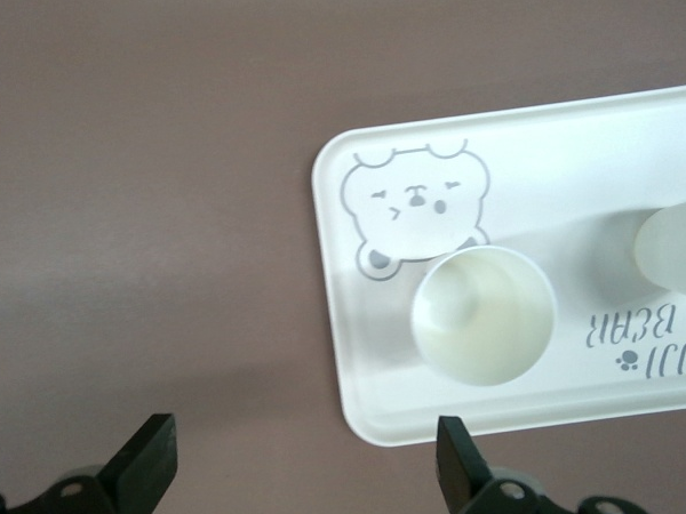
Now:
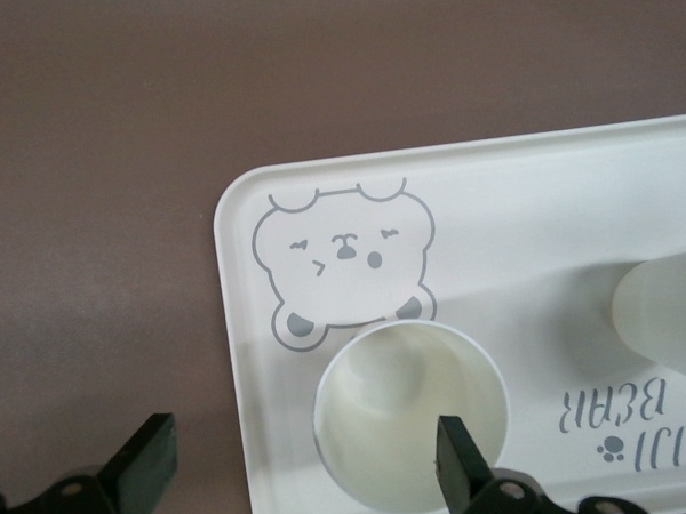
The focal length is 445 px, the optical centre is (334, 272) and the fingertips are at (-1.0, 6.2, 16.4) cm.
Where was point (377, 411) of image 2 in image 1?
[441, 328]
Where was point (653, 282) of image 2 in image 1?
[669, 225]
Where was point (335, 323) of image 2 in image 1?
[408, 258]
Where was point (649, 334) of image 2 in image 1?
[666, 267]
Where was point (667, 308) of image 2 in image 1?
[679, 244]
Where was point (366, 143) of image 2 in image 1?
[433, 109]
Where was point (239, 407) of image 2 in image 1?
[332, 323]
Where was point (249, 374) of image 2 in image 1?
[339, 298]
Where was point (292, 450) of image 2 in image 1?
[371, 358]
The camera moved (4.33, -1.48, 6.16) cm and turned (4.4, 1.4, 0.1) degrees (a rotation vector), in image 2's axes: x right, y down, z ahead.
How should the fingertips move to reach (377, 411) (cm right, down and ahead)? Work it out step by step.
Match in image 1: (441, 328)
Lens distortion: small
Corrected for the turn = (441, 328) rotated by (-4.4, -1.4, -0.1) degrees = (431, 363)
Parallax in x = 431 - 377 = 54 px
Pixels from centre = 431 - 334 = 97 px
Depth = (focal length × move right - pixels from centre × move ahead) / parallax = (445 × 4.33 - 97 × 6.16) / 54 = (1926.85 - 597.52) / 54 = 1329.33 / 54 = 24.6 cm
Right of the camera = (x - centre x) × depth / focal length = (377 - 334) × 24.6 / 445 = 2.4 cm
Down from the camera = (y - centre y) × depth / focal length = (411 - 272) × 24.6 / 445 = 7.7 cm
From the fingertips = (right, down, depth) - fingertips = (2.4, 7.7, 24.6) - (-1.0, 6.2, 16.4) = (3.4, 1.5, 8.2) cm
Between the fingers? no
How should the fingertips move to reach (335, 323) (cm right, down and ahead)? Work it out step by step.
Match in image 1: (408, 258)
Lens distortion: small
Corrected for the turn = (408, 258) rotated by (-4.4, -1.4, -0.1) degrees = (397, 292)
Parallax in x = 397 - 335 = 62 px
Pixels from centre = 397 - 334 = 63 px
Depth = (focal length × move right - pixels from centre × move ahead) / parallax = (445 × 4.33 - 63 × 6.16) / 62 = (1926.85 - 388.08) / 62 = 1538.77 / 62 = 24.8 cm
Right of the camera = (x - centre x) × depth / focal length = (335 - 334) × 24.8 / 445 = 0.1 cm
Down from the camera = (y - centre y) × depth / focal length = (323 - 272) × 24.8 / 445 = 2.8 cm
From the fingertips = (right, down, depth) - fingertips = (0.1, 2.8, 24.8) - (-1.0, 6.2, 16.4) = (1.1, -3.4, 8.4) cm
Between the fingers? no
